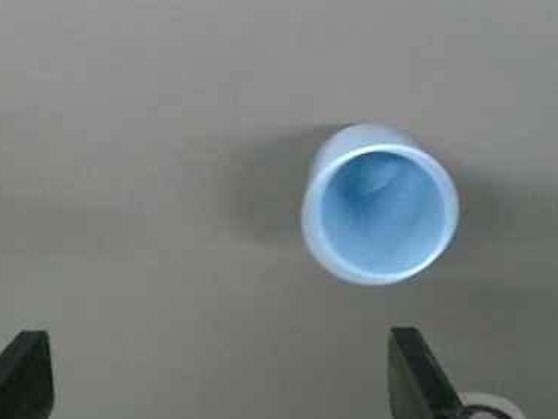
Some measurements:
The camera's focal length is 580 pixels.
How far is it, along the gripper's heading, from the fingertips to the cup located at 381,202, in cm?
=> Close to 23.0 cm.
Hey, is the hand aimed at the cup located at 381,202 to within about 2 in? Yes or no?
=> No.
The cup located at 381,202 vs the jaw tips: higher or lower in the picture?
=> In the picture, the cup located at 381,202 appears higher than the jaw tips.
